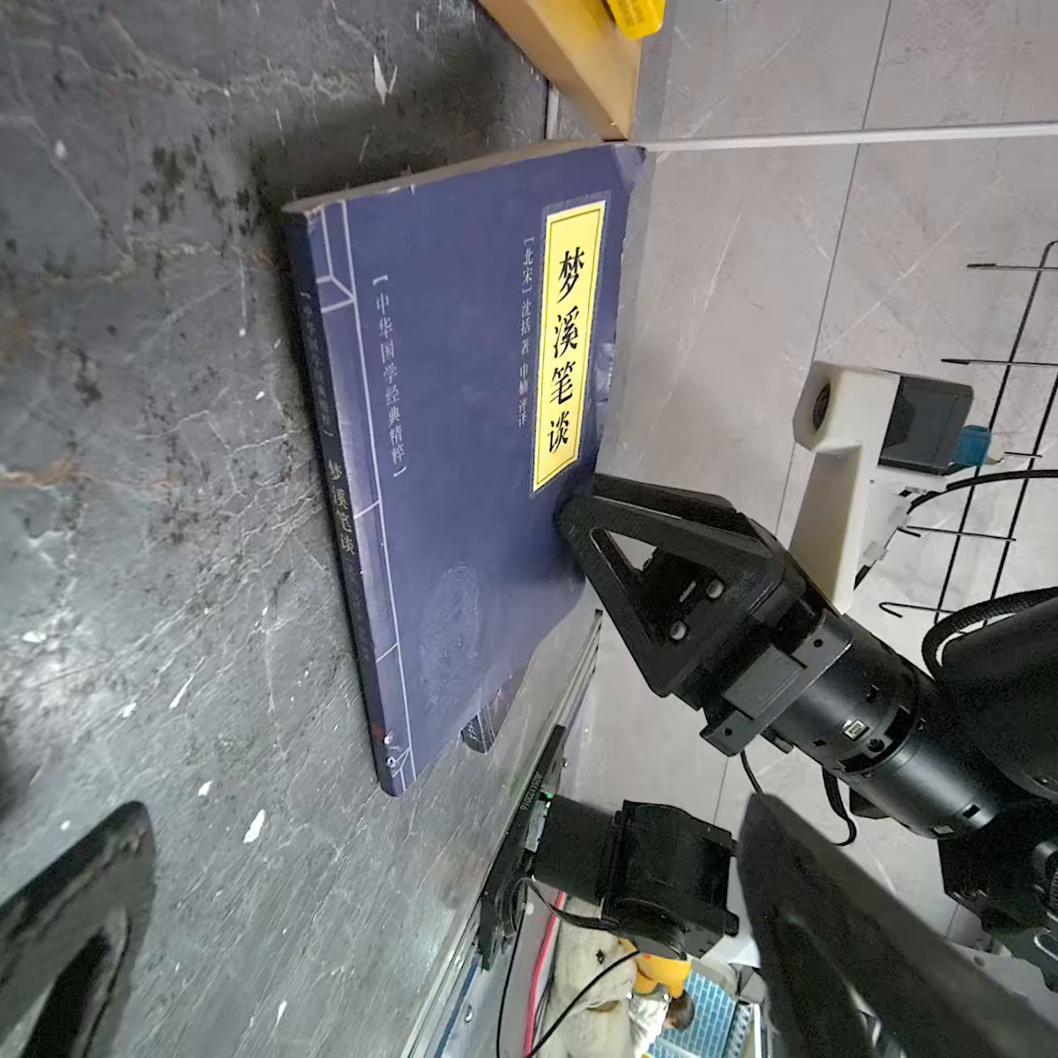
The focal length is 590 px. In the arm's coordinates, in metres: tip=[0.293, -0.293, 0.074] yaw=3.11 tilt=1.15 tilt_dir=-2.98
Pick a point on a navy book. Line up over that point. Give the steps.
Navy book: pixel (455, 270)
Going straight down, the gripper lands at: (157, 736)
Gap right in the picture: about 0.078 m
Gap up in the picture: about 0.086 m
Picture right, in the arm's axes = (cos(yaw), sin(yaw)) = (cos(3.11), sin(3.11)) = (-1.000, 0.032)
Picture up, in the arm's axes = (-sin(yaw), cos(yaw)) = (-0.032, -1.000)
Move = gap right * picture right + gap up * picture up = 0.078 * (-1.000, 0.032) + 0.086 * (-0.032, -1.000) = (-0.081, -0.084) m
New position = tip + move = (0.293, -0.293) + (-0.081, -0.084) = (0.212, -0.377) m
Distance to move = sqrt((-0.081)^2 + (-0.084)^2) = 0.117 m
Lined up to begin with (within 0.02 m)? 0.117 >= 0.02, so no
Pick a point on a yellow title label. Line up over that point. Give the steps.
Yellow title label: pixel (572, 226)
Going straight down, the gripper lands at: (157, 736)
Gap right in the picture: about 0.129 m
Gap up in the picture: about 0.100 m
Picture right, in the arm's axes = (cos(yaw), sin(yaw)) = (cos(3.11), sin(3.11)) = (-1.000, 0.032)
Picture up, in the arm's axes = (-sin(yaw), cos(yaw)) = (-0.032, -1.000)
Move = gap right * picture right + gap up * picture up = 0.129 * (-1.000, 0.032) + 0.100 * (-0.032, -1.000) = (-0.132, -0.096) m
New position = tip + move = (0.293, -0.293) + (-0.132, -0.096) = (0.161, -0.389) m
Distance to move = sqrt((-0.132)^2 + (-0.096)^2) = 0.163 m
Lined up to begin with (within 0.02 m)? 0.163 >= 0.02, so no
